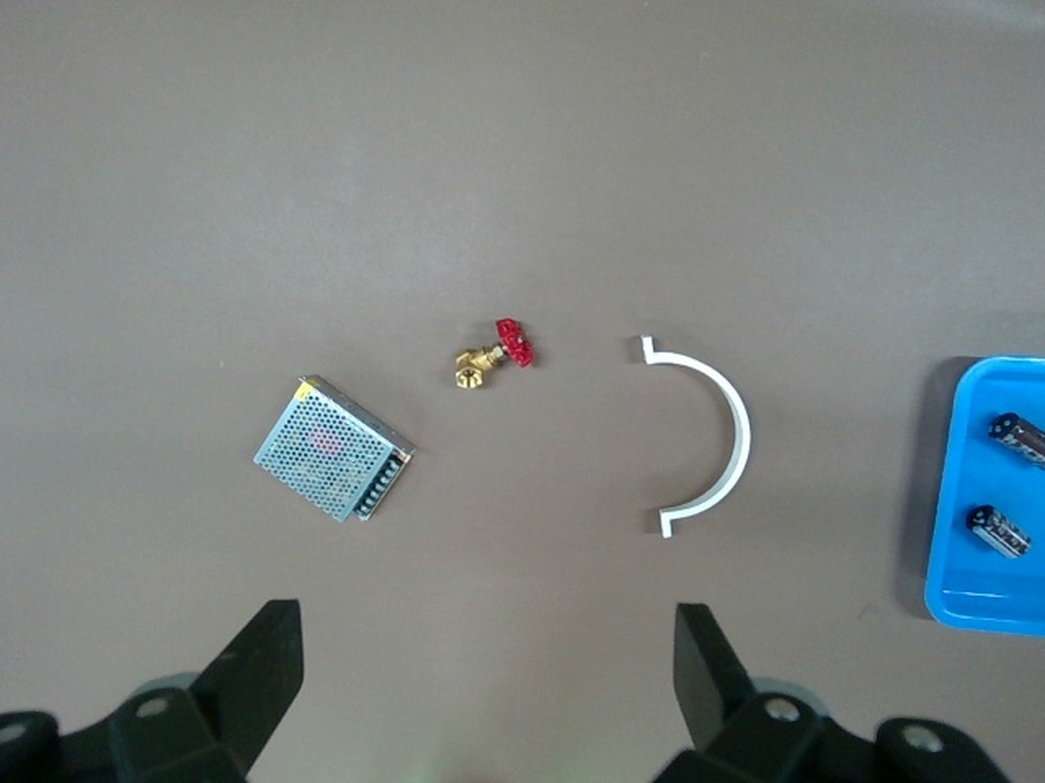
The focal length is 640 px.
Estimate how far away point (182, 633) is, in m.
0.70
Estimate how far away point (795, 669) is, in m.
0.65
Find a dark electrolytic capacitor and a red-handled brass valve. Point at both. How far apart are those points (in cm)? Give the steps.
Dark electrolytic capacitor: at (985, 521), depth: about 59.1 cm
Red-handled brass valve: at (477, 359), depth: about 60.3 cm
Gap in the image plane: about 50.3 cm
Depth gap = 60.3 - 59.1 = 1.2 cm
Distance = sqrt(gap in the image plane^2 + depth gap^2) = sqrt(50.3^2 + 1.2^2) = 50.3 cm
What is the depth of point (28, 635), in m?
0.71
